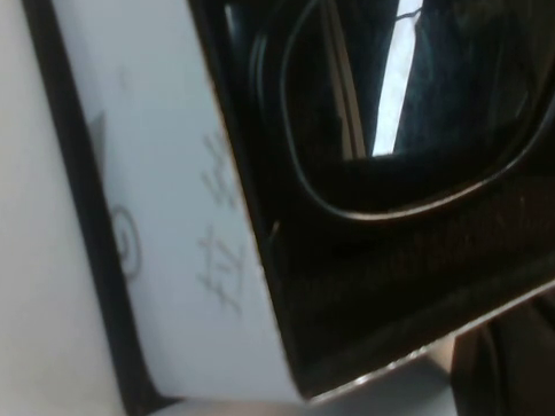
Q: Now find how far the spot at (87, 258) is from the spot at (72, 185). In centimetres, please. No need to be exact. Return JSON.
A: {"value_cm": 1}
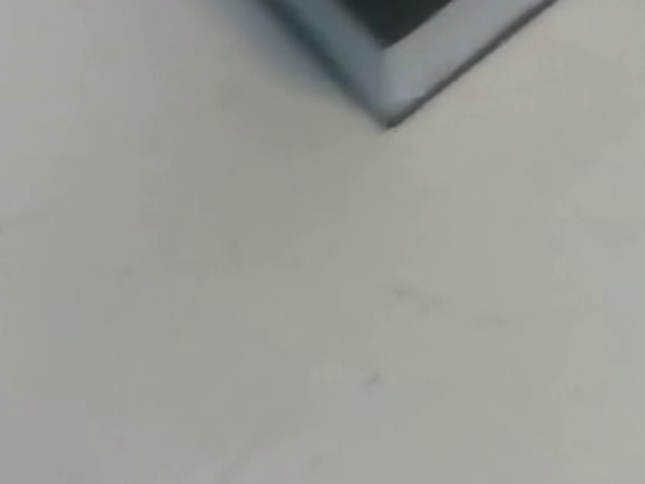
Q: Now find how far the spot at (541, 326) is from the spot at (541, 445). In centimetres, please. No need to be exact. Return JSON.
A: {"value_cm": 3}
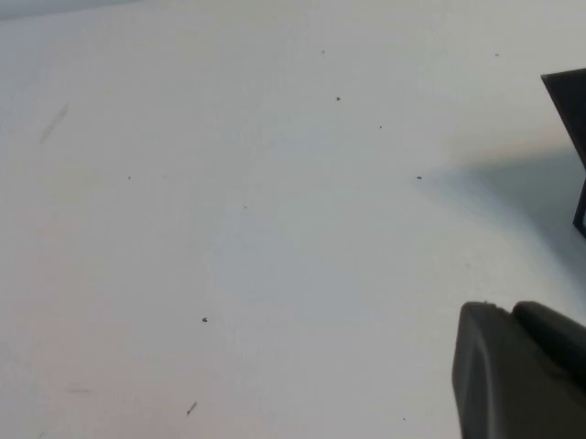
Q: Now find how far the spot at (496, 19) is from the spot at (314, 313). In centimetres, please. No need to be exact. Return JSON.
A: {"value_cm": 32}
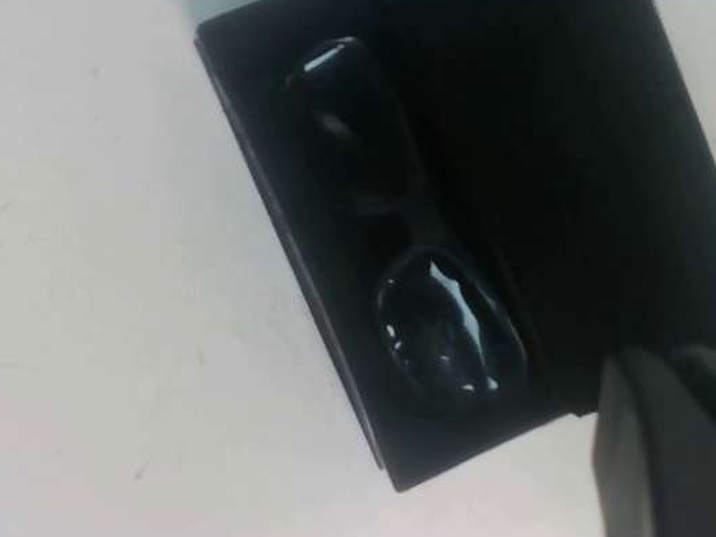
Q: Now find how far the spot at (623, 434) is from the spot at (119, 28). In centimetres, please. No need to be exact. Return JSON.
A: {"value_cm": 24}
